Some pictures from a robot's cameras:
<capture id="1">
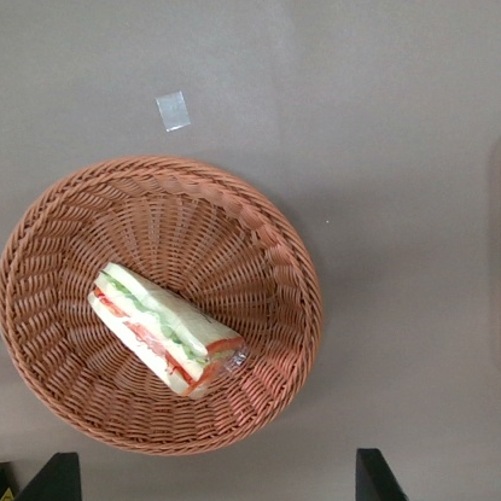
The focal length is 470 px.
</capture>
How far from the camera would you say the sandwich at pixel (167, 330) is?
38.7 centimetres
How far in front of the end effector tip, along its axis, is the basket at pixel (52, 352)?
29.7 centimetres
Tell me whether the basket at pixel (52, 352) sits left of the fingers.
yes
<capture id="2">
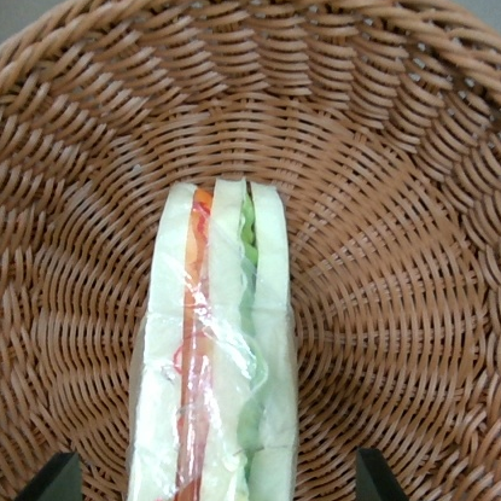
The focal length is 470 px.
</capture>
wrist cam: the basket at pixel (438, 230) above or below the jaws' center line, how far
6.9 centimetres up
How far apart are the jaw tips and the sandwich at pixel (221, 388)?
2.8 centimetres
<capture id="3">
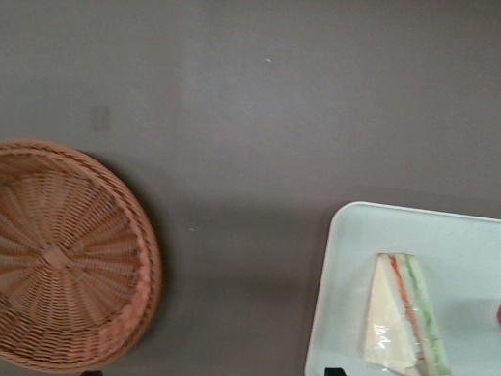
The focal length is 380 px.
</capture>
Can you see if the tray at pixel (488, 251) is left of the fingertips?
no
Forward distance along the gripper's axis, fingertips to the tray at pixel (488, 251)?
28.8 centimetres
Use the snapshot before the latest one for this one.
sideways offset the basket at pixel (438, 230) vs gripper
9.6 centimetres to the right
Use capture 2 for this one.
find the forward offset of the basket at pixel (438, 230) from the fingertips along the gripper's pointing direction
5.5 centimetres
